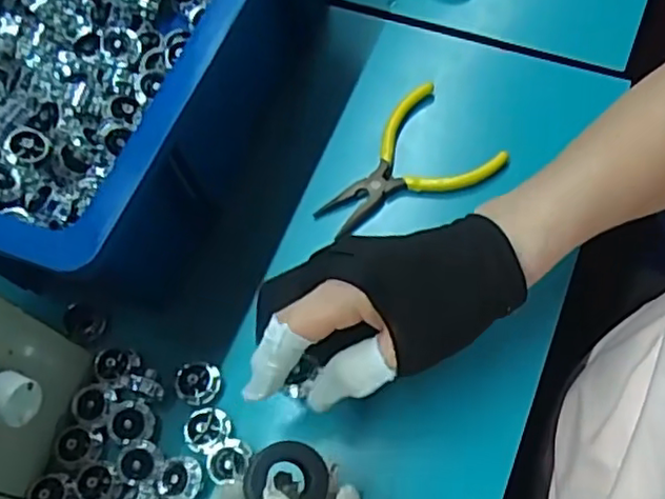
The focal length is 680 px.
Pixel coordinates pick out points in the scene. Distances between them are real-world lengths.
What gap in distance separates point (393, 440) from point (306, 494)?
0.311 feet

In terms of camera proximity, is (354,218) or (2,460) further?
(354,218)

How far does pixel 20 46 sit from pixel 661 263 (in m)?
0.486

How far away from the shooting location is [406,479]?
380 mm

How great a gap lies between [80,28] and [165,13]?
61 mm

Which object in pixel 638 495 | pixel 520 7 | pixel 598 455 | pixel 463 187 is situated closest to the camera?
pixel 638 495

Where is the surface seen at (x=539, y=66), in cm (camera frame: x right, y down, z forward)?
(14.5, -12.6, 46.9)

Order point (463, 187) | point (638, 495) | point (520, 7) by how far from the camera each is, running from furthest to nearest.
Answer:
point (520, 7), point (463, 187), point (638, 495)

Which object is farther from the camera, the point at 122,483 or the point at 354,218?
the point at 354,218

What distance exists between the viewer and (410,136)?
18.36 inches

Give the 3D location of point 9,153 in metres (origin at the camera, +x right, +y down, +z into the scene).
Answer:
(-0.184, -0.054, 0.433)

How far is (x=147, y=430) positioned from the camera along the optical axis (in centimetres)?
38.8

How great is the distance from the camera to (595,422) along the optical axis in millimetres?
365

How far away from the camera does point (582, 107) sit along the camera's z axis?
454 mm

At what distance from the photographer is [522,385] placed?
382 millimetres

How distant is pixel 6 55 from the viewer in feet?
1.584

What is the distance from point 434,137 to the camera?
469 mm

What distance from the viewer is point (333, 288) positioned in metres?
0.309

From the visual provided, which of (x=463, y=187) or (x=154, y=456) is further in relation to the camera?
(x=463, y=187)

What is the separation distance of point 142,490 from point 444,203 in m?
0.245

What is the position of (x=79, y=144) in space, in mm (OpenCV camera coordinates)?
(-149, -61, 442)

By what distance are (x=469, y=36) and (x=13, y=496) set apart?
15.93 inches

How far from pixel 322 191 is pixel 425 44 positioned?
138mm
